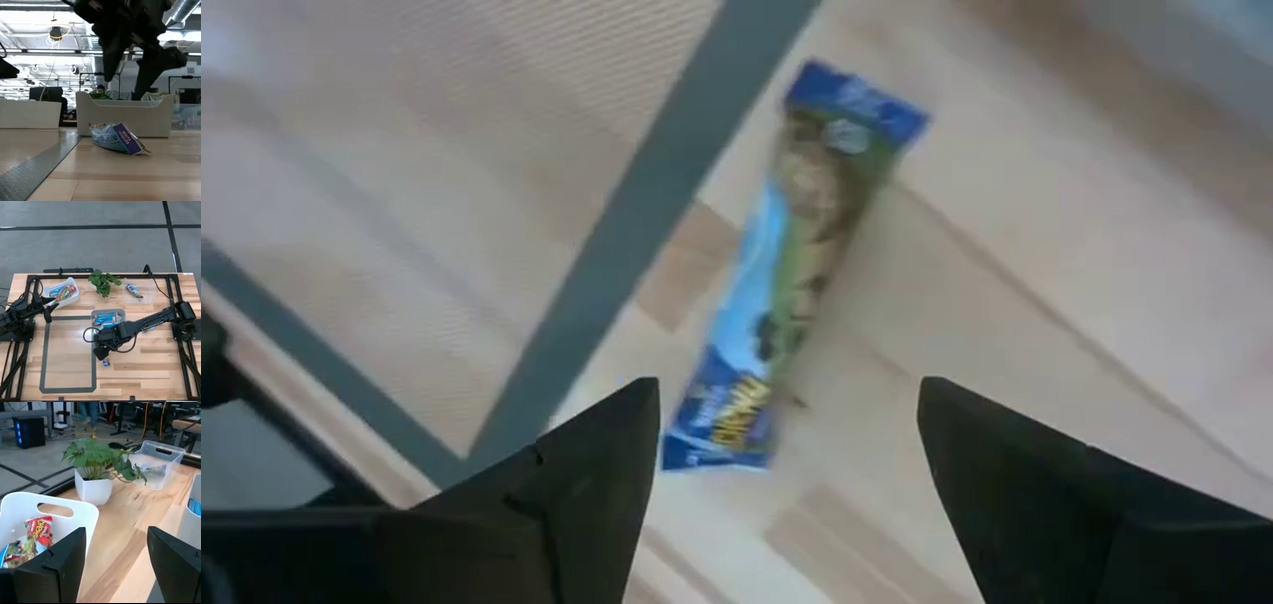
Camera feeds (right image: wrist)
Fingertips to the blue granola bar located at (x=791, y=271): how far?
Options: 3.4 inches | 2.2 inches | 5.1 inches
2.2 inches
